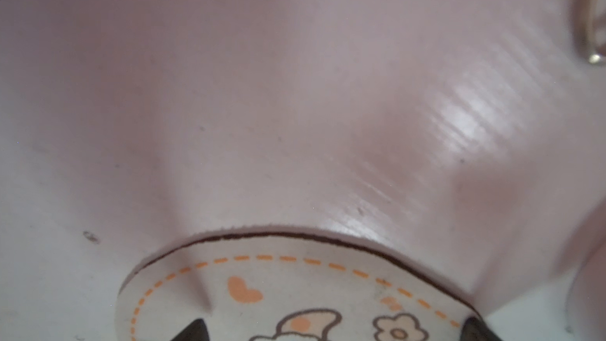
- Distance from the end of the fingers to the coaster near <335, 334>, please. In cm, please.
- ~0.9 cm
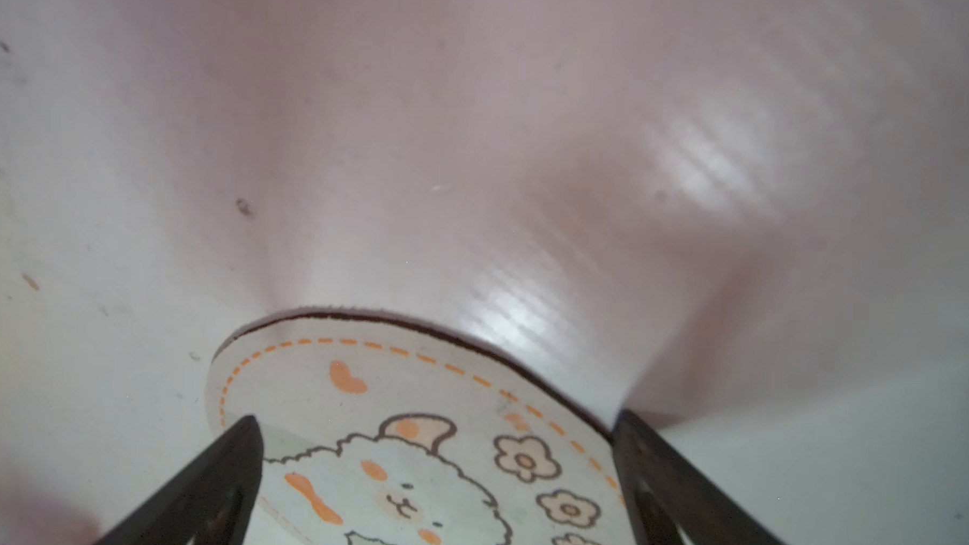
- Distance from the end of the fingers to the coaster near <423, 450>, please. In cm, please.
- ~3.2 cm
